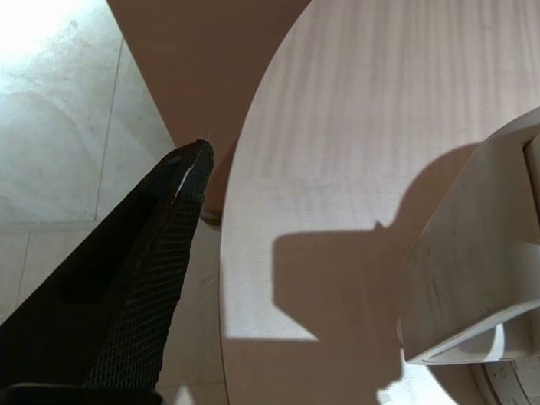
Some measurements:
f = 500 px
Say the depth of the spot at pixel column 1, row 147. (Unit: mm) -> It's 1222 mm away.
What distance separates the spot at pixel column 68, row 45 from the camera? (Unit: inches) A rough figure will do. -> Maybe 52 in.
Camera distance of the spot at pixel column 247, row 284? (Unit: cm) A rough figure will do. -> The camera is 24 cm from the spot at pixel column 247, row 284.
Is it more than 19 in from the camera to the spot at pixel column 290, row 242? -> no
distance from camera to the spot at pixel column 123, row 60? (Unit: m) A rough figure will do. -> Its depth is about 1.29 m.
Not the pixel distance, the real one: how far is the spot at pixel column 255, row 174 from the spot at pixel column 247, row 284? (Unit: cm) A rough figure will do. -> Roughly 6 cm.
